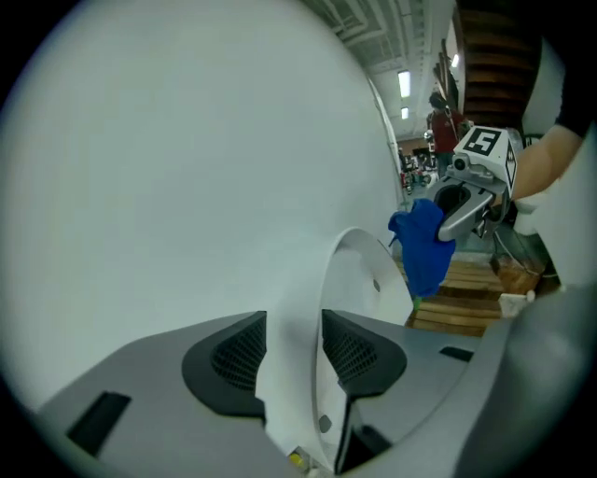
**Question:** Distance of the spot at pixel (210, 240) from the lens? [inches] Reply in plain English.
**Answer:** From where the picture was taken, the spot at pixel (210, 240) is about 5.1 in away.

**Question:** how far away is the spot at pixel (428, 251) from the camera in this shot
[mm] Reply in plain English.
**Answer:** The spot at pixel (428, 251) has a depth from the camera of 146 mm.

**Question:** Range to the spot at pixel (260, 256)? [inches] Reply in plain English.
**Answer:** Looking through the camera, the spot at pixel (260, 256) is about 6.8 in away.

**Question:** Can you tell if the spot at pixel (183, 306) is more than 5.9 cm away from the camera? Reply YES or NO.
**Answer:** YES

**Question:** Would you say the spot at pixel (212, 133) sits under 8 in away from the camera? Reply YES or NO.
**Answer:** YES

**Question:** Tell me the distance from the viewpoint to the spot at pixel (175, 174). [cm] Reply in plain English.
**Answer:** The distance between the lens and the spot at pixel (175, 174) is 10.0 cm.

